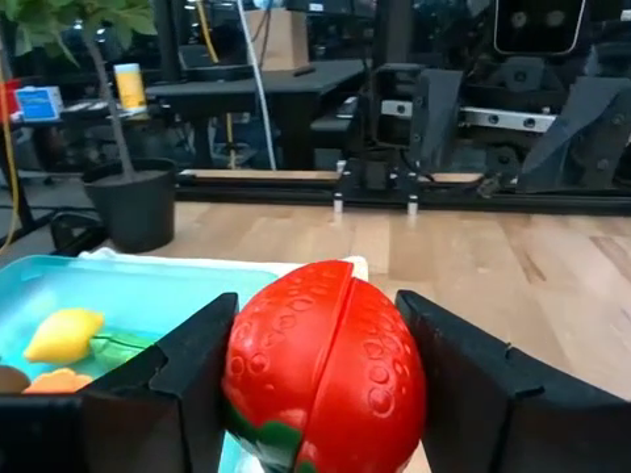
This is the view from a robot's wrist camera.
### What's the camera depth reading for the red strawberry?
It's roughly 7.5 centimetres from the lens.

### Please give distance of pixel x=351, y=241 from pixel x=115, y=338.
I'd say 31.4 centimetres.

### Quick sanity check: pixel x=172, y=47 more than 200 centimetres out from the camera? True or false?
false

